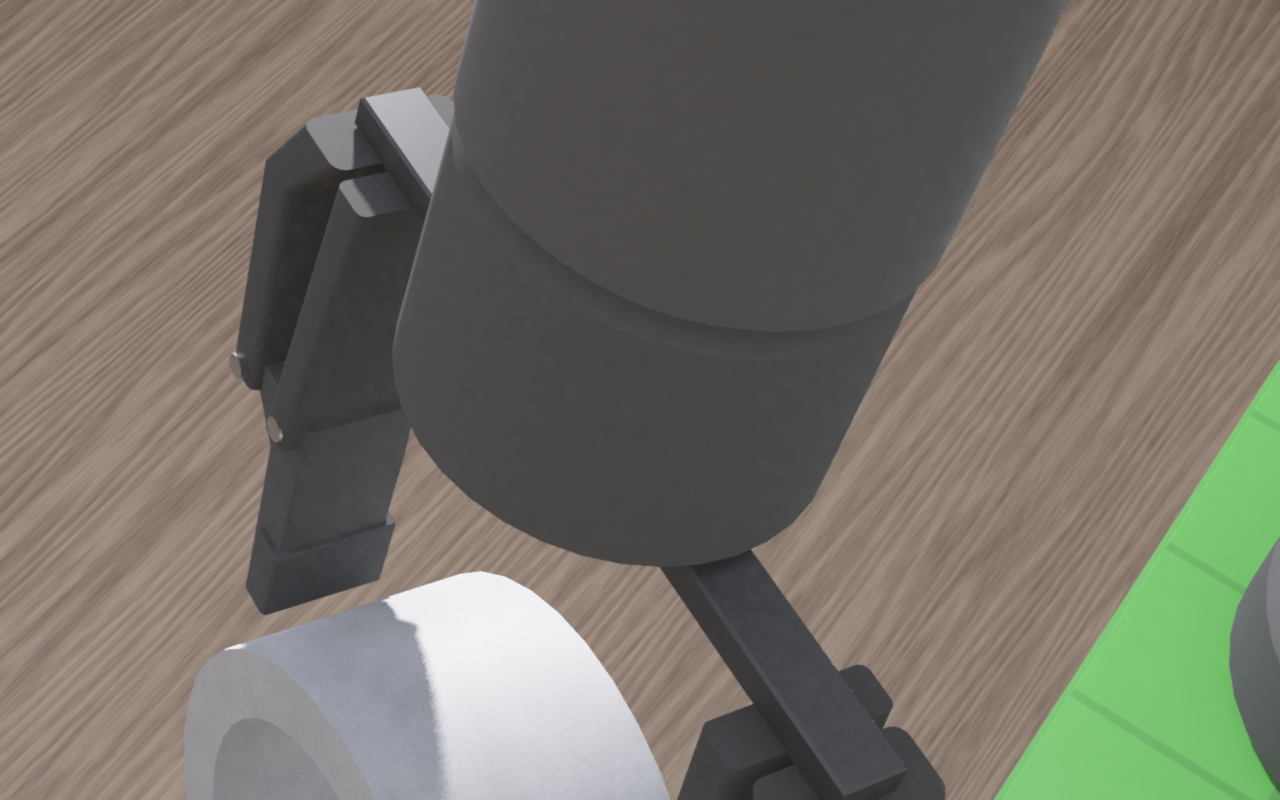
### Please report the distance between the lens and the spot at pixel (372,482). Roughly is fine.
~41 cm

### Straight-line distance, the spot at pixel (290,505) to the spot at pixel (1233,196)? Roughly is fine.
~144 cm

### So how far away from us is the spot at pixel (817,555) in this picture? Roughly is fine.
~149 cm

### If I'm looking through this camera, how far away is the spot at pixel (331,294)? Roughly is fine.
~36 cm

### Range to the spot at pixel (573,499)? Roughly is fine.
~29 cm

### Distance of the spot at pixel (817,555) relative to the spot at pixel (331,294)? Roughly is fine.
~115 cm

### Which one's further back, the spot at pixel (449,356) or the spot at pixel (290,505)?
the spot at pixel (290,505)

